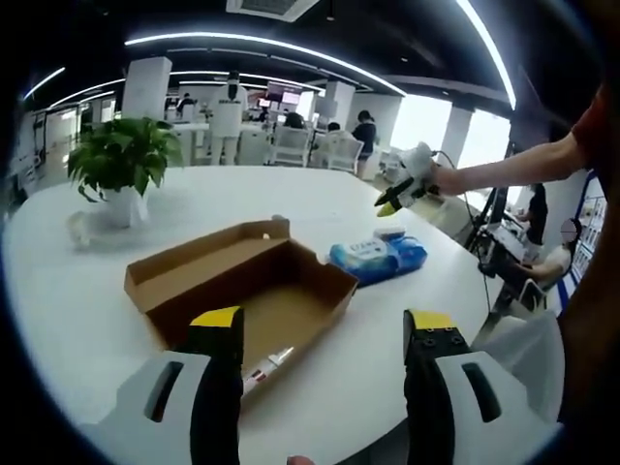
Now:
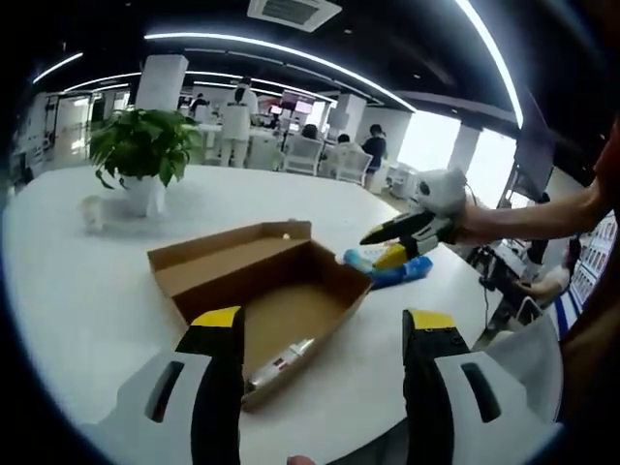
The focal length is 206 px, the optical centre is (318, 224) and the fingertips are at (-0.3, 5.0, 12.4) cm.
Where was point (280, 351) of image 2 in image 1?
[258, 362]
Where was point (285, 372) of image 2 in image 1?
[264, 381]
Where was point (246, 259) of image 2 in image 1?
[223, 264]
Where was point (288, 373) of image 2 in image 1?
[268, 382]
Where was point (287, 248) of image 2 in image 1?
[265, 250]
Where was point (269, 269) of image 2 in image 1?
[249, 274]
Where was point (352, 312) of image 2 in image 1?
[336, 315]
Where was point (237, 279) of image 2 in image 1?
[215, 287]
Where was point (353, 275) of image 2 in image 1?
[335, 275]
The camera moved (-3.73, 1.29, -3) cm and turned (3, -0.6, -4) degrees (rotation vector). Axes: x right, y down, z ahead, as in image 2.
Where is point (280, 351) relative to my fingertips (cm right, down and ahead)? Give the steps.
In image 1: (258, 362)
Lens distortion: too large to triangulate
Estimated depth ≈ 26.4 cm
Right of the camera ≈ -5.7 cm
Down from the camera ≈ 19.1 cm
Offset = (right, down, depth) − fingertips = (-5.7, 19.1, 26.4) − (-0.3, 5.0, 12.4) = (-5.4, 14.1, 14.0) cm
Between the fingers? no
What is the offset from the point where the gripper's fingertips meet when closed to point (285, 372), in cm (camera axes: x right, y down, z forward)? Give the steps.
In image 1: (264, 381)
Lens distortion: too large to triangulate
Estimated depth ≈ 21.9 cm
Right of the camera ≈ -4.5 cm
Down from the camera ≈ 19.7 cm
Offset = (right, down, depth) − fingertips = (-4.5, 19.7, 21.9) − (-0.3, 5.0, 12.4) = (-4.2, 14.7, 9.5) cm
Between the fingers? no
